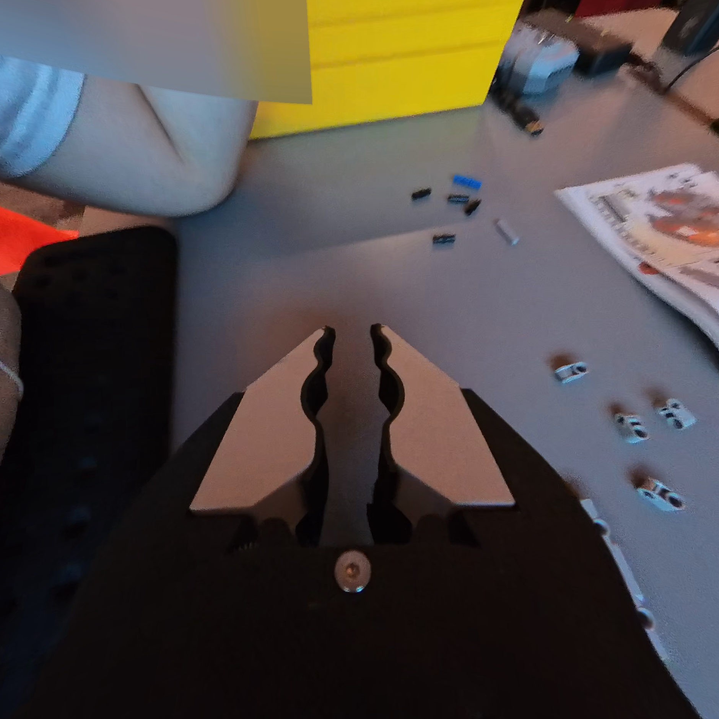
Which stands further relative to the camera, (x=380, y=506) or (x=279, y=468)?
(x=380, y=506)

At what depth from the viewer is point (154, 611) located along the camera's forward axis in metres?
0.05

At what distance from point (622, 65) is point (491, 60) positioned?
7.97 inches

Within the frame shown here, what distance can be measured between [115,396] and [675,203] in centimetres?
41.4

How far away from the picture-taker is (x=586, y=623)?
0.05 metres

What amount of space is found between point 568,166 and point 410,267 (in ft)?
0.62

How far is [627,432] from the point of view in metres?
0.16

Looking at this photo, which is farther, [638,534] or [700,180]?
[700,180]

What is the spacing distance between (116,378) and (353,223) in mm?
192

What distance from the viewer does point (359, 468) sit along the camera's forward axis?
16.1 cm

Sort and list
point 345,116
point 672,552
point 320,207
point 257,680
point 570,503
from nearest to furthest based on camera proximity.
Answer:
point 257,680 < point 570,503 < point 672,552 < point 320,207 < point 345,116

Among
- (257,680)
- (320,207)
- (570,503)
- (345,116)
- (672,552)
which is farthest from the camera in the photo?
(345,116)

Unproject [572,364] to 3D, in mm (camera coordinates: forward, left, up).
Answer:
(179, -123, -2)

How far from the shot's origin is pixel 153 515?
6.2 cm

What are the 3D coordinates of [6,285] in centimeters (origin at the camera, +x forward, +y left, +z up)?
(25.7, 29.7, 6.3)

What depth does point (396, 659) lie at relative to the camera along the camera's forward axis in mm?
42

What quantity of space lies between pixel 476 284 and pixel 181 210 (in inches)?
9.12

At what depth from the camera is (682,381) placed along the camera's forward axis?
179 mm

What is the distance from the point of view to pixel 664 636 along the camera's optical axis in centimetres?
12.8

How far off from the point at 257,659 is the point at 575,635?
1.74 inches

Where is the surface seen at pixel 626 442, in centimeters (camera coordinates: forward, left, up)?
(16.4, -14.1, -4.3)

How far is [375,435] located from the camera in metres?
0.17

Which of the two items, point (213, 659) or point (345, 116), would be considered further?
point (345, 116)
